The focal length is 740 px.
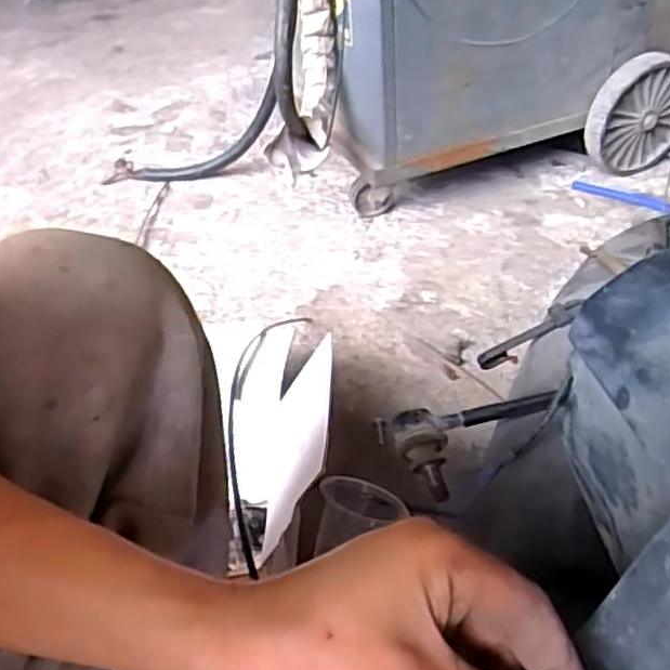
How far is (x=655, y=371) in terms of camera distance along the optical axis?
12.32 inches

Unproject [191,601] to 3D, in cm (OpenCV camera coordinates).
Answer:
(-4.8, 8.9, 24.5)

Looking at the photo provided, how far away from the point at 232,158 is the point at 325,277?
0.388 meters

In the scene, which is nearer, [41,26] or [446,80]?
[446,80]

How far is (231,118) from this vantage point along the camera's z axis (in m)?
1.656

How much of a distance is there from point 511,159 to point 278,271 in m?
0.526

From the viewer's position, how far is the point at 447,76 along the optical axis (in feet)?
3.463

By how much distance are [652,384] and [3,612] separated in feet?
0.870

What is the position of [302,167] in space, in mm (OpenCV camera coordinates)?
(-47, -243, 1096)

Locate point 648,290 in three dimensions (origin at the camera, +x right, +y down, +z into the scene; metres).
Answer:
(0.144, -0.020, 0.340)

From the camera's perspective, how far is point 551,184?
128.9cm

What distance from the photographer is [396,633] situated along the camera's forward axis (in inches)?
9.13

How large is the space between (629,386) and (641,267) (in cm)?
6.4

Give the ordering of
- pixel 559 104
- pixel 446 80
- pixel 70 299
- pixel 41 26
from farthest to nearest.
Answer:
pixel 41 26 → pixel 559 104 → pixel 446 80 → pixel 70 299

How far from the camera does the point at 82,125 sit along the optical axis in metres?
1.681

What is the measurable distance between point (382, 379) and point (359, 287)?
20.5 cm

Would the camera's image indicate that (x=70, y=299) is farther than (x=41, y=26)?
No

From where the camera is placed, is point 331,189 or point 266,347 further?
point 331,189

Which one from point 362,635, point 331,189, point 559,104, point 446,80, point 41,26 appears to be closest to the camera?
point 362,635

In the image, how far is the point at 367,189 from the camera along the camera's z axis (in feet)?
4.021

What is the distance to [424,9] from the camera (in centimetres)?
98.5

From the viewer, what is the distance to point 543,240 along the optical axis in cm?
118.0

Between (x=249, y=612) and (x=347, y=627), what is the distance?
0.034 m
